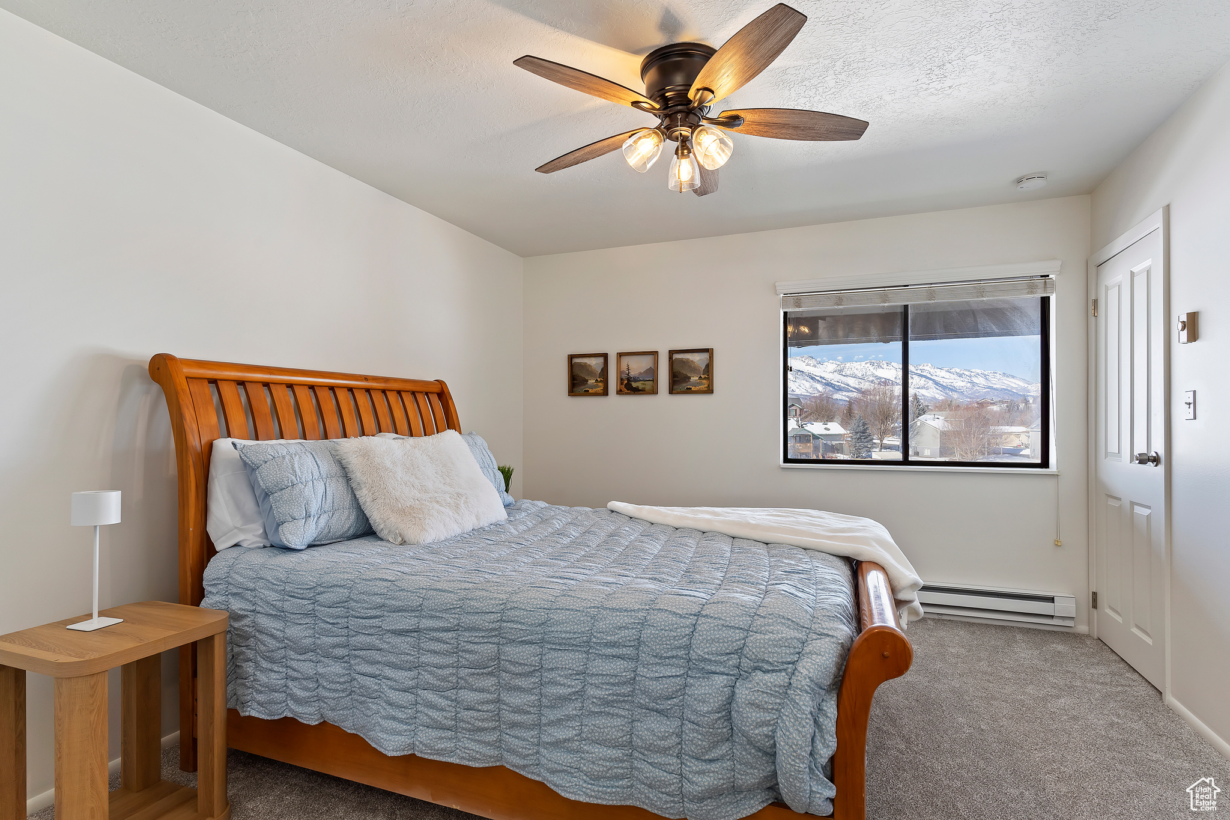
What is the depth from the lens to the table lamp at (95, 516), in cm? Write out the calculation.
Opposite edges: (96, 490), (95, 629)
True size across the view: about 37.9 cm
Apparent size = sqrt((96 - 95)^2 + (629 - 490)^2) = 139 px
Focal length: about 610 px
Distance from the camera = focal length * true size / apparent size = 610 * 37.9 / 139 = 166.3 cm
